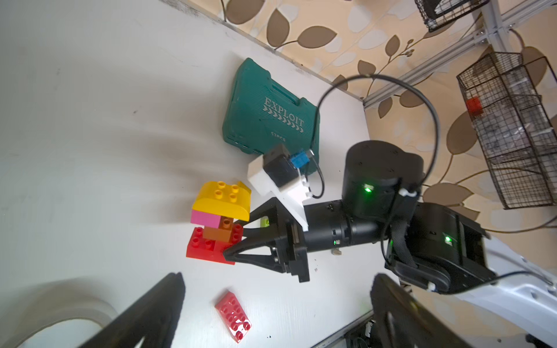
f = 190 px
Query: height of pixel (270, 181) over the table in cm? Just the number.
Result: 18.7
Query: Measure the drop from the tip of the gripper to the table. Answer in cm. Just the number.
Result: 27.3
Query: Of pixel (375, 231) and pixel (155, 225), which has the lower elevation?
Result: pixel (155, 225)
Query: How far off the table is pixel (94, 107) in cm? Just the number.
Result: 0.0
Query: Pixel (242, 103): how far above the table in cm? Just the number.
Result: 5.2
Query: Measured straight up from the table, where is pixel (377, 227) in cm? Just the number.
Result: 23.0
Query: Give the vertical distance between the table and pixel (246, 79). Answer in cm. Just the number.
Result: 5.2
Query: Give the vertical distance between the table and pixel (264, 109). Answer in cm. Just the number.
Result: 5.2
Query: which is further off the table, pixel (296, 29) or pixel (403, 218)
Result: pixel (403, 218)
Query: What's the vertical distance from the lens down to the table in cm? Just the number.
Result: 35.9
